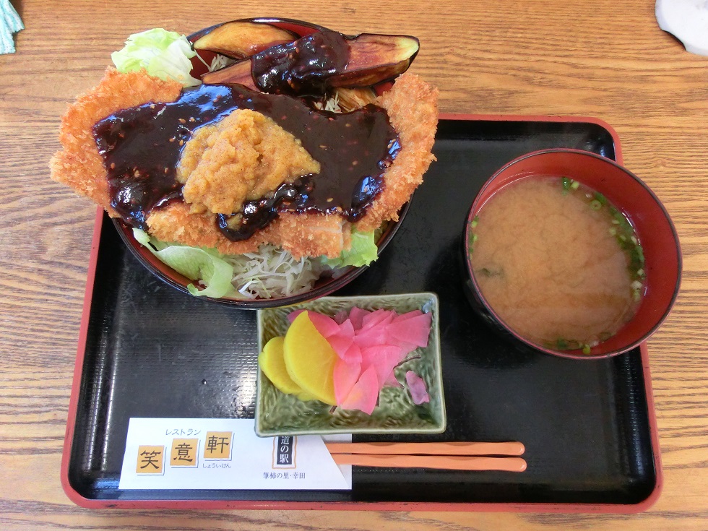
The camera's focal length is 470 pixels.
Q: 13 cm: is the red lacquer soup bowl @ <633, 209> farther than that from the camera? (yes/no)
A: yes
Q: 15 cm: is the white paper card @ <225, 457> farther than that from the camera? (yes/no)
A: yes
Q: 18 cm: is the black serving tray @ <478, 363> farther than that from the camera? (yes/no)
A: yes
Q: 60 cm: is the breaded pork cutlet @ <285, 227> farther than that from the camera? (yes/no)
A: no
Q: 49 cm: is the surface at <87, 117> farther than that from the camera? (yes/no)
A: no
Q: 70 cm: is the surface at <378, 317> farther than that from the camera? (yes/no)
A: no
